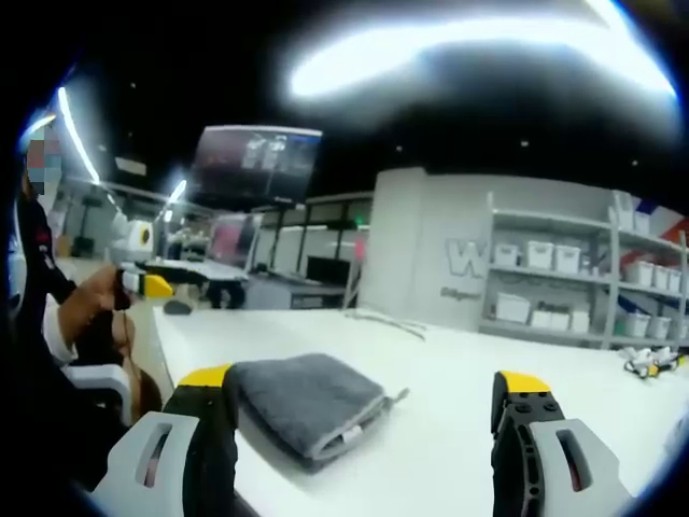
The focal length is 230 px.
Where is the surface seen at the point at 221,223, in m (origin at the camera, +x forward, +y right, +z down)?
(0.923, -0.648, -0.210)

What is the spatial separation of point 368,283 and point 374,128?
6.834 ft

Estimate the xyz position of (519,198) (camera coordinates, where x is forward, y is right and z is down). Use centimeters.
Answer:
(234.5, 207.0, -90.0)

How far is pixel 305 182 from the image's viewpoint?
0.847 metres

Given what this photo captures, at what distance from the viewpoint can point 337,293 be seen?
9.969 ft

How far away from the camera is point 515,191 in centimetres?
238.2

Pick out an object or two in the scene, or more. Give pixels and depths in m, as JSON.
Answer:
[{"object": "towel", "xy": [307, 404], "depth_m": 0.224}]

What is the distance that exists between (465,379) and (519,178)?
3050mm

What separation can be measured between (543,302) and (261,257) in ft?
18.500

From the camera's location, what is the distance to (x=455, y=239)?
9.014 ft

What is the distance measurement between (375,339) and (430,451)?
54.3cm

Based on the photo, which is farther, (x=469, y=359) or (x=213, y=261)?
(x=213, y=261)

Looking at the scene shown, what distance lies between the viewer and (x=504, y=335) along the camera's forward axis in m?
2.187

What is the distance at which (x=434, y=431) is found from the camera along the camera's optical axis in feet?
0.862

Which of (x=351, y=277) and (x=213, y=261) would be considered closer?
(x=213, y=261)

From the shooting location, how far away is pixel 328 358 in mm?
363

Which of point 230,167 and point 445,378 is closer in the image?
point 445,378

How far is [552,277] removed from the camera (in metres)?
2.007
